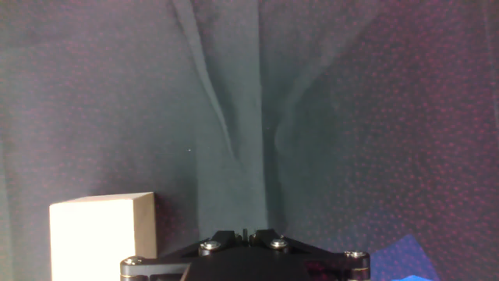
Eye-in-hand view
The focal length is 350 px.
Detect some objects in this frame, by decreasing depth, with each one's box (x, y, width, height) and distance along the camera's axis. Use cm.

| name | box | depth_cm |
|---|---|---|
| blue object | [371, 235, 69, 46] | 31.1 |
| light wooden block | [50, 193, 107, 88] | 25.4 |

